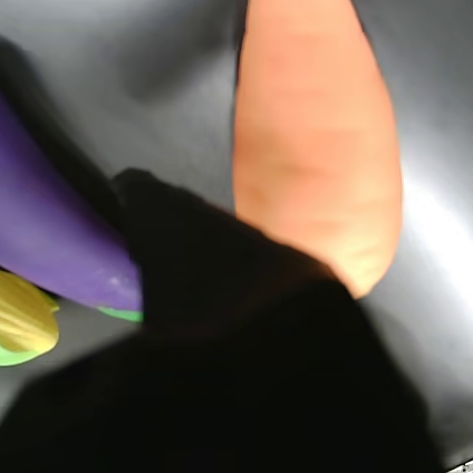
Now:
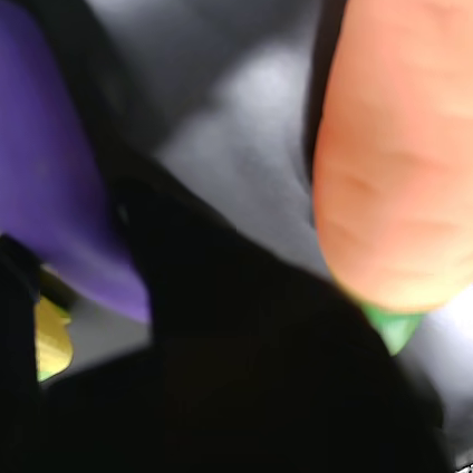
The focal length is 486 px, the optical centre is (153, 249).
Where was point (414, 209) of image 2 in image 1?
[302, 212]
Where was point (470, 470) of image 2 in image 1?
[464, 468]
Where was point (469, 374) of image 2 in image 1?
[442, 369]
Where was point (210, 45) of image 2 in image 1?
[144, 79]
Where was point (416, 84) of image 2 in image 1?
[296, 105]
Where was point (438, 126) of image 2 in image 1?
[319, 140]
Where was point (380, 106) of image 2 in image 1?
[268, 126]
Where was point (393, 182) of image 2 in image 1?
[282, 190]
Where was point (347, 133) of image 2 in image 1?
[245, 150]
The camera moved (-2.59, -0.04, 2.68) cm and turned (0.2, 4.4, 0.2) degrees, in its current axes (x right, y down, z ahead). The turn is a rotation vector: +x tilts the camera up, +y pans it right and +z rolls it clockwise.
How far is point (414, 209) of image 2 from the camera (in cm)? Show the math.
In image 1: (302, 212)
Lens distortion: too large to triangulate
Depth ≈ 8.5 cm
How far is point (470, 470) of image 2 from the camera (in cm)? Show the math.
In image 1: (464, 468)
Lens distortion: too large to triangulate
Depth ≈ 29.6 cm
